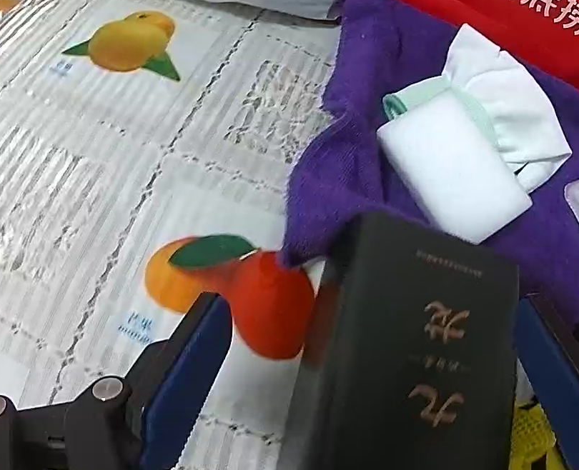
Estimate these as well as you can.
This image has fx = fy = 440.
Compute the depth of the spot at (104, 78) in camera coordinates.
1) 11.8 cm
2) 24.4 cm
2
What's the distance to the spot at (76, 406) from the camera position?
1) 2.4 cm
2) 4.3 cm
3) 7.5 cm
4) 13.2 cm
3
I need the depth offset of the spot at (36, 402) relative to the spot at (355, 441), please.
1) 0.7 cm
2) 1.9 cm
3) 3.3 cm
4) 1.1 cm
3
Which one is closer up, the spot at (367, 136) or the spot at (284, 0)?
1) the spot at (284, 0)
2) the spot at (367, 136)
2
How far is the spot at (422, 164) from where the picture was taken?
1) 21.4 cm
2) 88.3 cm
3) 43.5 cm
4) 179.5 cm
1
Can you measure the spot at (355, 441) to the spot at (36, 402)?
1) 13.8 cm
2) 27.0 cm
1
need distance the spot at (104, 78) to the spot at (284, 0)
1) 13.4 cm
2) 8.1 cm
1
